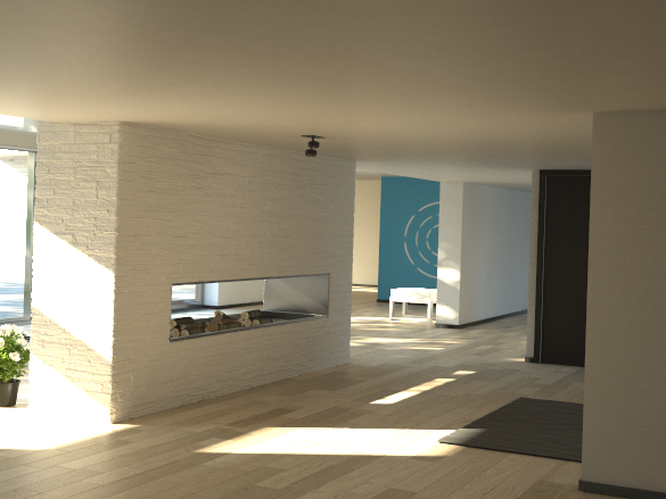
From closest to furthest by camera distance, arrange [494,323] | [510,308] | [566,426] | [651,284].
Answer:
[651,284]
[566,426]
[494,323]
[510,308]

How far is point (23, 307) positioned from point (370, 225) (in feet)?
37.4

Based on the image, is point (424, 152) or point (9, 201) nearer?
point (424, 152)

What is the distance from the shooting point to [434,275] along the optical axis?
17285 mm

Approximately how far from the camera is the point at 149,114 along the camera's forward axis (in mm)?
5925

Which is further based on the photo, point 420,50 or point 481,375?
point 481,375

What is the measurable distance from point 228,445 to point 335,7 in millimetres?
3692

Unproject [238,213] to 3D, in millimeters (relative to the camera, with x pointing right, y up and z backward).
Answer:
(-734, 283, -7796)

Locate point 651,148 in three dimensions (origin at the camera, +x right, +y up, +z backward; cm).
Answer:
(159, 51, -514)

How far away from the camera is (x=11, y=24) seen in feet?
10.6

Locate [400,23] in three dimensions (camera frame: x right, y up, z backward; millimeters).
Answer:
(204, 692, -3085)

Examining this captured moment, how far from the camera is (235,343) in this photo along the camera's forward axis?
7827mm

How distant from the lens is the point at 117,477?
5134mm

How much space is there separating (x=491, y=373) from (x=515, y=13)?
688cm

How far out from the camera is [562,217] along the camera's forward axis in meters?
10.2

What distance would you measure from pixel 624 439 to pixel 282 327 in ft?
12.6

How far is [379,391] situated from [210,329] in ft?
4.77

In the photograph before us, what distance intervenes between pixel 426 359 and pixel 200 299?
571cm

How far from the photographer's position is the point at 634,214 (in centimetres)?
518

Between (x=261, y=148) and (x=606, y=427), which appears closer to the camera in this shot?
(x=606, y=427)

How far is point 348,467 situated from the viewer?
5579 mm

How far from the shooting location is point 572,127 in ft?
20.0

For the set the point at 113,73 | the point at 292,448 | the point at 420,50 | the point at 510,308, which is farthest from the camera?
the point at 510,308
